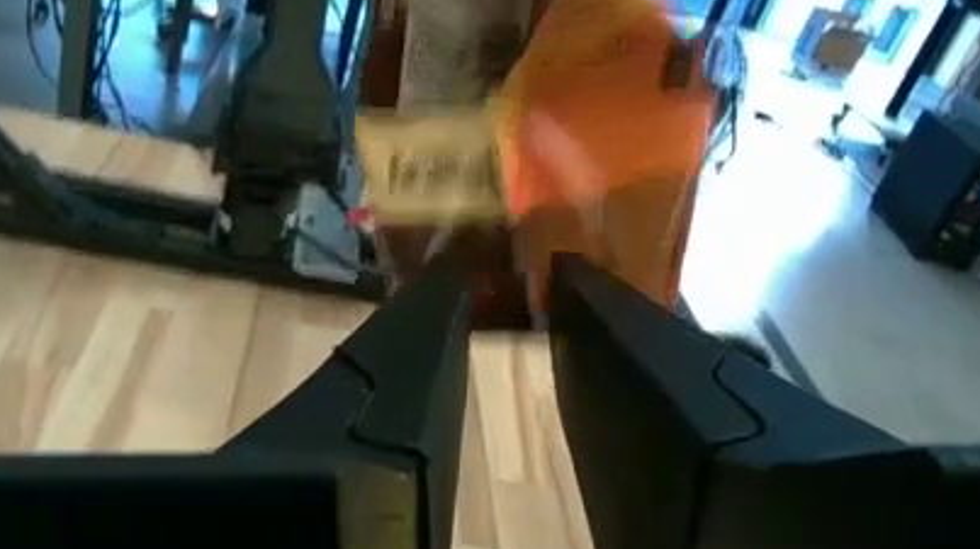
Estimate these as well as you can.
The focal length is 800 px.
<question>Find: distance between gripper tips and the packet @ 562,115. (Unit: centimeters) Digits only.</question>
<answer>2.6</answer>
